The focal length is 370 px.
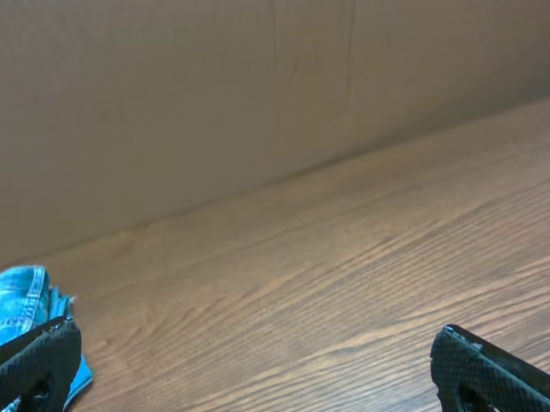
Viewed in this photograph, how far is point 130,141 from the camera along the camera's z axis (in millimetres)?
543

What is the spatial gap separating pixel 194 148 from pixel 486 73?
62.5 centimetres

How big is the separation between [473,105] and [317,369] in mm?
712

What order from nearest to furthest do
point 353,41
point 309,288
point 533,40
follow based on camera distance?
point 309,288, point 353,41, point 533,40

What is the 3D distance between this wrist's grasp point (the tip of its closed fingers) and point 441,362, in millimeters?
47

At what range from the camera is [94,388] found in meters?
0.36

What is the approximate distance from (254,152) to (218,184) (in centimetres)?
8.4

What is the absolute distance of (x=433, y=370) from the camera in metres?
0.10

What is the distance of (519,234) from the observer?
454 mm

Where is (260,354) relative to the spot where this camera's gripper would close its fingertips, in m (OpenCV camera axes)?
(-0.009, 0.111, 0.267)

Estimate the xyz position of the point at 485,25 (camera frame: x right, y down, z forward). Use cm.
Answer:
(39.7, -34.1, 71.7)

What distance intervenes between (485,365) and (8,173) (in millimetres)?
608

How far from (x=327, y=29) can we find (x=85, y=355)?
21.40 inches

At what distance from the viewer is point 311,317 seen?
1.289ft

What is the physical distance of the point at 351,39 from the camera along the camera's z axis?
59.3cm

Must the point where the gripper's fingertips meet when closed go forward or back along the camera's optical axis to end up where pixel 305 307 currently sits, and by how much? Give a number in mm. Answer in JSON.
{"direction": "forward", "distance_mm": 313}

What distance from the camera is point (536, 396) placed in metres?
0.06

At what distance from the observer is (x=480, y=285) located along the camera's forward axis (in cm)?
39.4

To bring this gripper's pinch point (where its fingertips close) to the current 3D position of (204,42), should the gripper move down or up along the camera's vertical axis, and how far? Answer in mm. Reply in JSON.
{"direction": "up", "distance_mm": 256}

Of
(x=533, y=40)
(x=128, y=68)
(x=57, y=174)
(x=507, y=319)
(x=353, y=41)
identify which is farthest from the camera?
(x=533, y=40)

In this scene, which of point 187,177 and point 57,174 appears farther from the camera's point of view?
point 187,177

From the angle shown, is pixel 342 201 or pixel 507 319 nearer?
pixel 507 319

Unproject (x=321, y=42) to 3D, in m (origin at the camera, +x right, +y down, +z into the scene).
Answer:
(0.070, -0.250, 0.572)

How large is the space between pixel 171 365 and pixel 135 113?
1.131 feet

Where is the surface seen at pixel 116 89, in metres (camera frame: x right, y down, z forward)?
(-0.216, -0.158, 0.496)

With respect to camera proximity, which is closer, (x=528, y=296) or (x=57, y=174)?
(x=528, y=296)

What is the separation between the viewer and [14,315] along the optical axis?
1.253 feet
